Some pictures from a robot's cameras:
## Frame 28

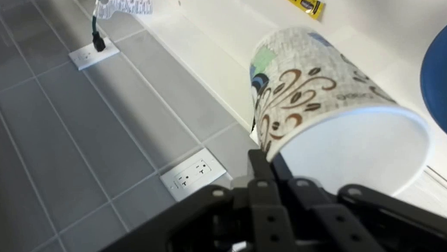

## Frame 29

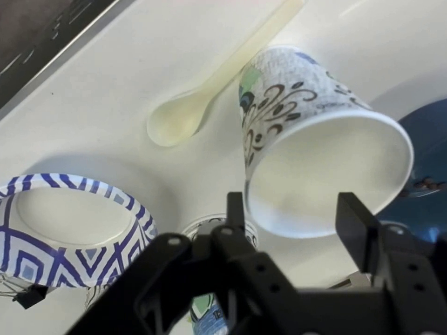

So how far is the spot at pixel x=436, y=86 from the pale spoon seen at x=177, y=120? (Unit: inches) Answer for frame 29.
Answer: ~8.7 inches
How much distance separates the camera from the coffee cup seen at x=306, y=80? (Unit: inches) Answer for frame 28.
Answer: ~6.6 inches
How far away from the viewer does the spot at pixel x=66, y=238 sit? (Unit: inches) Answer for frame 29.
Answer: ~13.9 inches
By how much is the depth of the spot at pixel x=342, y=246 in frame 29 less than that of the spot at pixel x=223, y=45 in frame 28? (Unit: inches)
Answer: 15.6 inches
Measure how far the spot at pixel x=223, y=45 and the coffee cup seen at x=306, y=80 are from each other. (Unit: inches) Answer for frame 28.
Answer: ~27.7 inches
